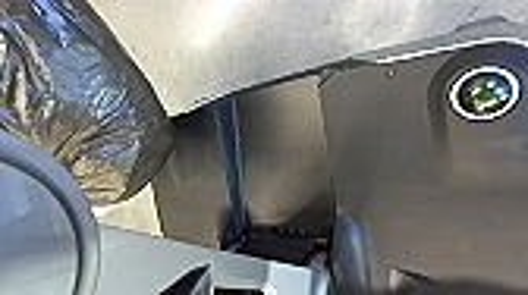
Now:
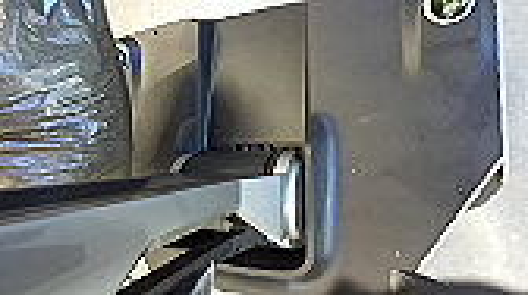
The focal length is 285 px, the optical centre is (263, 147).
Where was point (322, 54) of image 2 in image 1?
[339, 152]
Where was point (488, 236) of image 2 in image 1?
out of view
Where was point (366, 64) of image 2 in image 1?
[389, 164]
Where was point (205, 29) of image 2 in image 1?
[223, 115]
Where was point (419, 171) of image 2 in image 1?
[465, 283]
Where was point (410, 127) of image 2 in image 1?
[449, 234]
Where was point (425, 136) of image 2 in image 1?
[469, 246]
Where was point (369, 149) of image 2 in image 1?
[404, 255]
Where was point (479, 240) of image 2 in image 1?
out of view
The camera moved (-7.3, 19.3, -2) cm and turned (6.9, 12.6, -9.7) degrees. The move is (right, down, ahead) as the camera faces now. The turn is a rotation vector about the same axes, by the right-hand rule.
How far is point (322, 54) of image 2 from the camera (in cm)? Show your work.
In image 1: (339, 152)
Lens distortion: small
Corrected for the turn = (339, 152) rotated by (-6.9, -12.6, 9.7) degrees = (271, 193)
Disparity in y = 193 - 54 = 139 px
Pixels from centre = 193 - 147 = 46 px
Depth = (focal length * move down - pixels from centre * move ahead) / disparity = (285 * 19.3 - 46 * (-2)) / 139 = (5500.5 - (-92)) / 139 = 5592.5 / 139 = 40.2 cm
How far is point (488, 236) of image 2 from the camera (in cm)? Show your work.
In image 1: out of view, so can't triangulate
Depth ~ 58.5 cm
